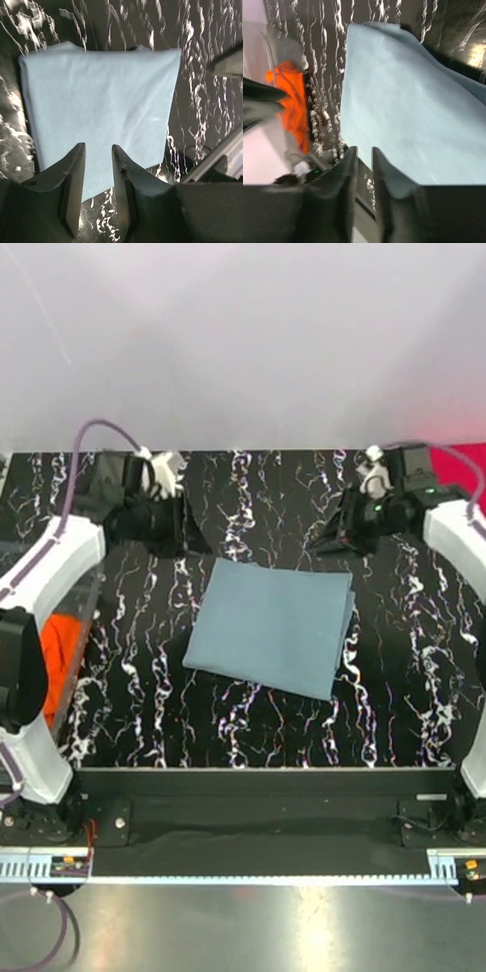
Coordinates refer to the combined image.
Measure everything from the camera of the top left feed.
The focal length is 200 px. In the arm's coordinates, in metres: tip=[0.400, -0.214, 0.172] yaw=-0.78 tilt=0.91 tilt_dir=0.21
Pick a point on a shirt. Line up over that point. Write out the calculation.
Shirt: pixel (100, 101)
Where the gripper would land: (41, 125)
Offset right in the picture ≈ 0.086 m
Offset up in the picture ≈ 0.031 m
Picture right, in the arm's axes = (cos(yaw), sin(yaw)) = (cos(-0.78), sin(-0.78)) = (0.711, -0.703)
Picture up, in the arm's axes = (-sin(yaw), cos(yaw)) = (0.703, 0.711)
Move = offset right × picture right + offset up × picture up = 0.086 × (0.711, -0.703) + 0.031 × (0.703, 0.711) = (0.083, -0.038) m
Goal = tip + move = (0.400, -0.214) + (0.083, -0.038) = (0.483, -0.252) m
Distance to move = √(0.083² + (-0.038)²) = 0.091 m
Lined up to begin with (within 0.02 m)? 0.091 ≥ 0.02, so no
